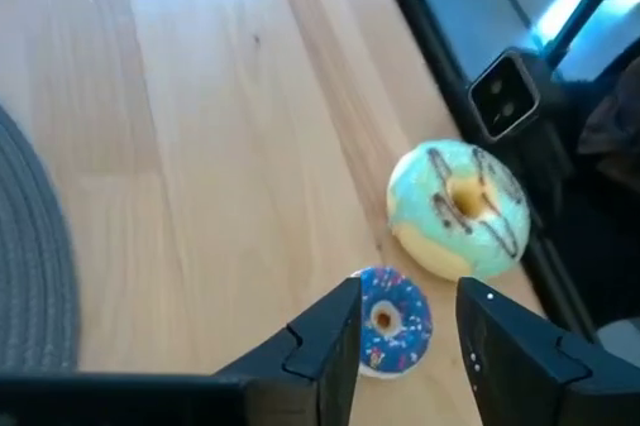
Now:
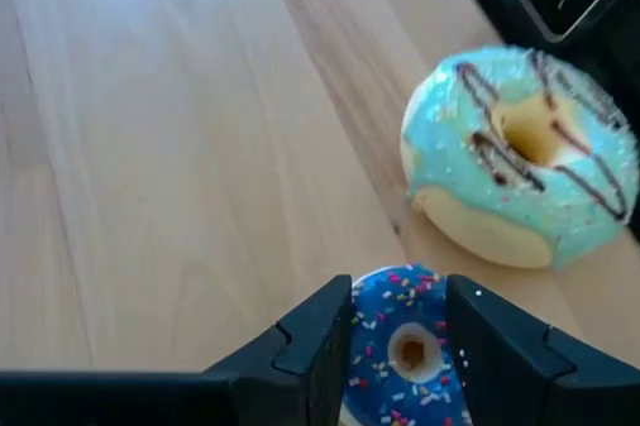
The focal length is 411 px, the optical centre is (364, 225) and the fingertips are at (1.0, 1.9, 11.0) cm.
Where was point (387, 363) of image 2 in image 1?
[370, 322]
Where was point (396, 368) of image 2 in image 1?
[375, 325]
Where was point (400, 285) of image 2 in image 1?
[382, 278]
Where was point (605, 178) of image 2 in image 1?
[507, 232]
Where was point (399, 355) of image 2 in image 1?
[376, 319]
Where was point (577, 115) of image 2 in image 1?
[496, 191]
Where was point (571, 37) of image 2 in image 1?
[501, 139]
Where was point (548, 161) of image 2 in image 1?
[476, 216]
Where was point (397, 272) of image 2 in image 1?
[379, 271]
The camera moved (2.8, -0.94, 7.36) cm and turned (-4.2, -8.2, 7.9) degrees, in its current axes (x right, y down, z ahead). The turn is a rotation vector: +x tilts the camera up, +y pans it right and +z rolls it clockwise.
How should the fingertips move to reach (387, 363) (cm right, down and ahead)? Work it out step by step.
Match in image 1: (370, 322)
Lens distortion: small
Corrected for the turn = (370, 322) rotated by (4.2, 8.2, -7.9) degrees = (440, 286)
Parallax in y = 286 − 363 = -77 px
Pixels from centre = 286 − 225 = 61 px
Depth = (focal length × move down − pixels from centre × move ahead) / parallax = (411 × (-0.94) − 61 × 7.36) / (-77) = (-386.34 − 448.96) / (-77) = -835.3 / (-77) = 10.8 cm
Right of the camera = (x − centre x) × depth / focal length = (387 − 364) × 10.8 / 411 = 0.6 cm
Down from the camera = (y − centre y) × depth / focal length = (363 − 225) × 10.8 / 411 = 3.6 cm
From the fingertips = (right, down, depth) − fingertips = (0.6, 3.6, 10.8) − (1.0, 1.9, 11.0) = (-0.4, 1.7, -0.2) cm
Between the fingers? maybe
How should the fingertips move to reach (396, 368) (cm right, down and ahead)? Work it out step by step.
Match in image 1: (375, 325)
Lens distortion: small
Corrected for the turn = (375, 325) rotated by (4.2, 8.2, -7.9) degrees = (445, 288)
Parallax in y = 288 − 368 = -80 px
Pixels from centre = 288 − 225 = 63 px
Depth = (focal length × move down − pixels from centre × move ahead) / parallax = (411 × (-0.94) − 63 × 7.36) / (-80) = (-386.34 − 463.68) / (-80) = -850.02 / (-80) = 10.6 cm
Right of the camera = (x − centre x) × depth / focal length = (396 − 364) × 10.6 / 411 = 0.8 cm
Down from the camera = (y − centre y) × depth / focal length = (368 − 225) × 10.6 / 411 = 3.7 cm
From the fingertips = (right, down, depth) − fingertips = (0.8, 3.7, 10.6) − (1.0, 1.9, 11.0) = (-0.2, 1.8, -0.4) cm
Between the fingers? maybe
